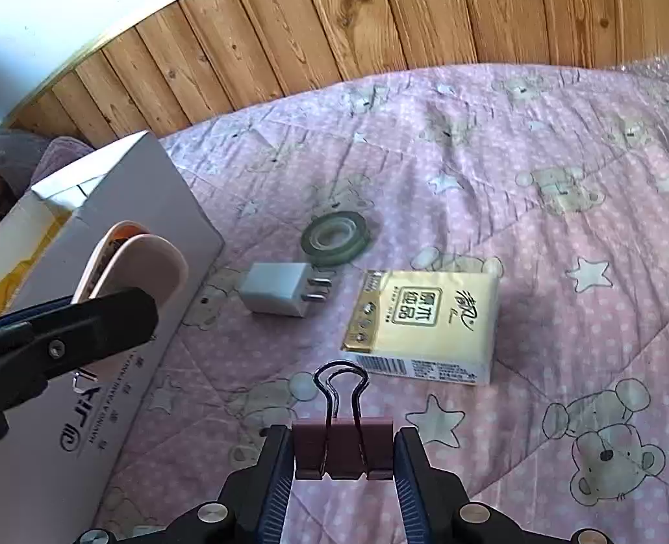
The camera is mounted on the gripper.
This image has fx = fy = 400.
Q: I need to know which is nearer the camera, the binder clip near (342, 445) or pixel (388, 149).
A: The binder clip near (342, 445), I think.
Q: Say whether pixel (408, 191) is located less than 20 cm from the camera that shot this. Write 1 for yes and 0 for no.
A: 0
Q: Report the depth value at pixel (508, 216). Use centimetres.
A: The depth is 25.3 cm.
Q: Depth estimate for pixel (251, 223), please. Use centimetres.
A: Depth: 34.2 cm.
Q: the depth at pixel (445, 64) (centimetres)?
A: I'd estimate 45.2 cm.
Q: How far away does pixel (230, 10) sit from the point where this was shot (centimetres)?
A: I'd say 45.3 cm.
